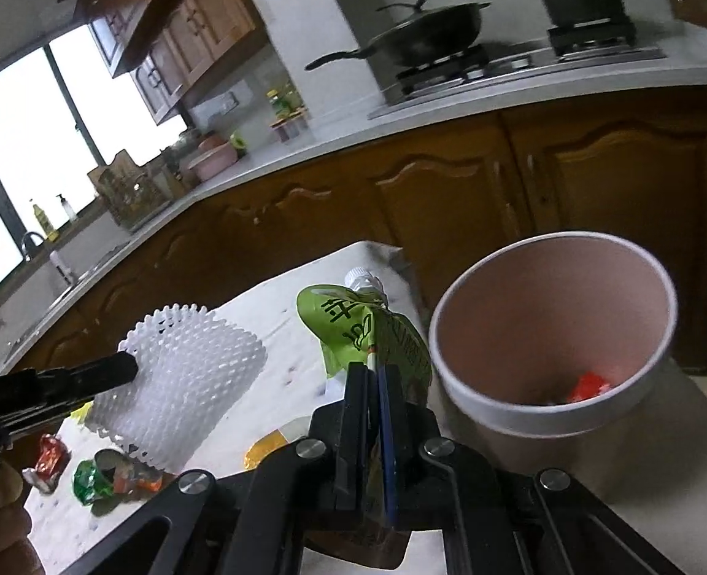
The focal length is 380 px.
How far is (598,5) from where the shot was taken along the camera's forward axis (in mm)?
513

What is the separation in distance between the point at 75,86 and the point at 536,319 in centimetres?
258.2

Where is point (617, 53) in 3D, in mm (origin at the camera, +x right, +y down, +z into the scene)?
(512, -454, 491)

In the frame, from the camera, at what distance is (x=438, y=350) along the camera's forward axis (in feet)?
0.943

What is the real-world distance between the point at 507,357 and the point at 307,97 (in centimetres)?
121.2

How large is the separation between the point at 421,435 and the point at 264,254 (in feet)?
4.789

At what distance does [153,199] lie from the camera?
174.7 cm

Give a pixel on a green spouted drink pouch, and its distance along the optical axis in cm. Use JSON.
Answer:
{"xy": [366, 338], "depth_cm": 13.3}

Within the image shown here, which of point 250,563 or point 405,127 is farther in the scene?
point 405,127

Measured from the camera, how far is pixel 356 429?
86mm

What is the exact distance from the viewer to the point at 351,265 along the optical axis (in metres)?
0.525

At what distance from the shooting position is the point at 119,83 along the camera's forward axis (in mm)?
1774

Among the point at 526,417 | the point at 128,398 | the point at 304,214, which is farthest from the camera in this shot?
the point at 304,214

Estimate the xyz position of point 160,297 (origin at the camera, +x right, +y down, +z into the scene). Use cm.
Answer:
(-82.8, 4.9, 146.5)

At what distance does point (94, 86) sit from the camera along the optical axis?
1.666 m

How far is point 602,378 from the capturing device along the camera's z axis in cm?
35.8

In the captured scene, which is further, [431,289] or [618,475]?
[431,289]

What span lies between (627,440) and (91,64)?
2800 millimetres
